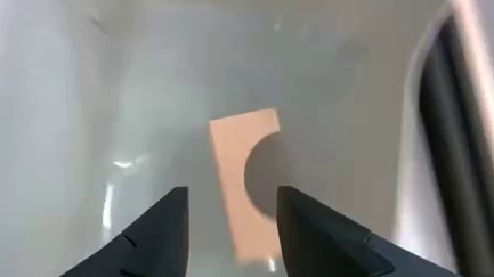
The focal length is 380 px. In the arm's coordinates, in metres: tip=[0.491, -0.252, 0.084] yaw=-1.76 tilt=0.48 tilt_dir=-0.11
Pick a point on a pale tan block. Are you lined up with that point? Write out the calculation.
Pale tan block: at (234, 182)
Spot straight below the gripper: (234, 200)
Error right in the image ~ 0.000 m
Error up in the image ~ 0.009 m
Image right, in the arm's axes = (cos(yaw), sin(yaw)) = (cos(-1.76), sin(-1.76)) = (-0.188, -0.982)
Image up, in the arm's axes = (-sin(yaw), cos(yaw)) = (0.982, -0.188)
Move = error right * image right + error up * image up = 0.000 * (-0.188, -0.982) + 0.009 * (0.982, -0.188) = (0.009, -0.002) m
New position = tip + move = (0.491, -0.252) + (0.009, -0.002) = (0.500, -0.254) m
Length of the move = sqrt(0.009**2 + (-0.002)**2) = 0.009 m
Lined up (within 0.02 m)? 0.009 < 0.02, so yes
